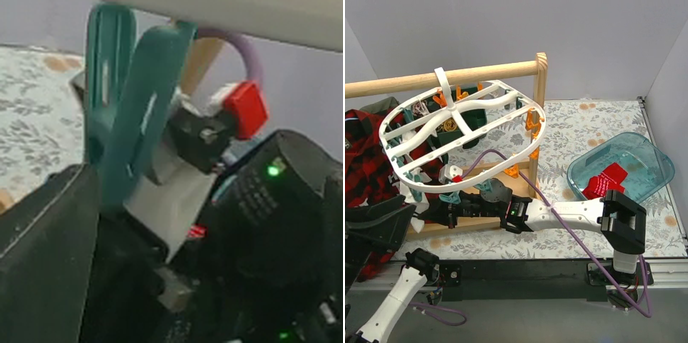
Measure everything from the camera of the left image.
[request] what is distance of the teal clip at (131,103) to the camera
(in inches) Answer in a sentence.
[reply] The teal clip at (131,103) sits 9in from the camera.
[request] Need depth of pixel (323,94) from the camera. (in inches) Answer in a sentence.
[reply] The camera sees pixel (323,94) at a depth of 42in.
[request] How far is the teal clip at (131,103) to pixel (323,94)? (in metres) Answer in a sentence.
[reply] Between the teal clip at (131,103) and pixel (323,94), the distance is 0.88m.
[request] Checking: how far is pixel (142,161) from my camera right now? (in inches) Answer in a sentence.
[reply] Seen from the camera, pixel (142,161) lies at a depth of 9in.
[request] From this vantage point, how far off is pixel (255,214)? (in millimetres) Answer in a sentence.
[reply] The camera sees pixel (255,214) at a depth of 305mm.
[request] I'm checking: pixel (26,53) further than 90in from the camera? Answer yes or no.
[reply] No.
